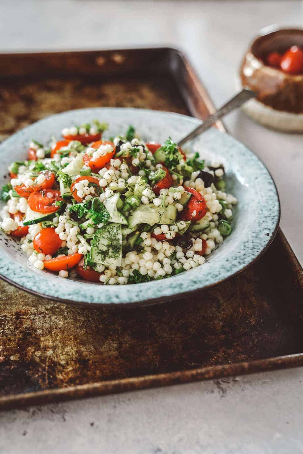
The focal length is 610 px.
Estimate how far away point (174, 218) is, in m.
0.545
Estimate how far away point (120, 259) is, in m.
0.520
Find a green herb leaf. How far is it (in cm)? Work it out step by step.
Location: (171, 154)
Endpoints: (168, 137), (174, 168)
Span in pixels = √((174 − 168)² + (168 − 137)²) = 32 px
True span ≈ 2.9 cm
Depth = focal length × true span / span in pixels = 610 × 2.9 / 32 = 55.3 cm
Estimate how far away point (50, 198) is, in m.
0.550
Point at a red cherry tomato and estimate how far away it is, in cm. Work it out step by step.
Location: (36, 187)
Endpoints: (18, 193), (54, 177)
Span in pixels = √((54 − 18)² + (193 − 177)²) = 39 px
True span ≈ 3.6 cm
Depth = focal length × true span / span in pixels = 610 × 3.6 / 39 = 56.3 cm
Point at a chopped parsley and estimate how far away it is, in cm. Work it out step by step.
Location: (91, 211)
Endpoints: (69, 206), (109, 215)
Span in pixels = √((109 − 69)² + (215 − 206)²) = 41 px
True span ≈ 3.5 cm
Depth = focal length × true span / span in pixels = 610 × 3.5 / 41 = 52.1 cm
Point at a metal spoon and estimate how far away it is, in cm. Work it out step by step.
Location: (220, 113)
Endpoints: (178, 145), (250, 90)
Span in pixels = √((250 − 178)² + (145 − 90)²) = 91 px
True span ≈ 10.1 cm
Depth = focal length × true span / span in pixels = 610 × 10.1 / 91 = 67.7 cm
